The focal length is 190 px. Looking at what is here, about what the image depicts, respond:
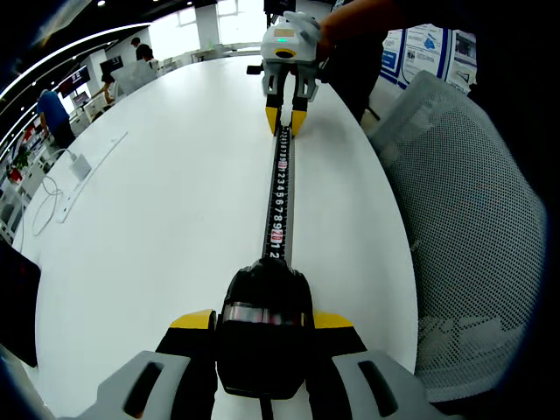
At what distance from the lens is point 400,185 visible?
0.808 ft

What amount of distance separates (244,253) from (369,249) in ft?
0.43

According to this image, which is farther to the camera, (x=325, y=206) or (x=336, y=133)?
(x=336, y=133)

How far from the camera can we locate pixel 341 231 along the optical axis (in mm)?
189

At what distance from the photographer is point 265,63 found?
0.713 feet

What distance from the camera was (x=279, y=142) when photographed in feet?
0.88

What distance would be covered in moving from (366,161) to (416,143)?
105 mm

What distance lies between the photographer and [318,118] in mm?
333

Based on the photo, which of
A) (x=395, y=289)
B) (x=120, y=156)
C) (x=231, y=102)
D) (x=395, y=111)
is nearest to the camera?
(x=395, y=289)

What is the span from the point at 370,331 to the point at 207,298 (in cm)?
15.4

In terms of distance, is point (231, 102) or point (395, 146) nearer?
point (395, 146)

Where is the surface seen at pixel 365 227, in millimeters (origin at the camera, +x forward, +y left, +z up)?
(191, -109, -7)

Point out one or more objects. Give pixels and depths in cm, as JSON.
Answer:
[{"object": "black tape measure case", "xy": [264, 332], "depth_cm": 7.0}]

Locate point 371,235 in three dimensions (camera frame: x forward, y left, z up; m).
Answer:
(0.185, -0.115, -0.016)

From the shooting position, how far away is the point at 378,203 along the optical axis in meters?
0.21

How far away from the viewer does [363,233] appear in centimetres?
18.7

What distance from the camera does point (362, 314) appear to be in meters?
0.14

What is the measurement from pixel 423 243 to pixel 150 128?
0.58 meters
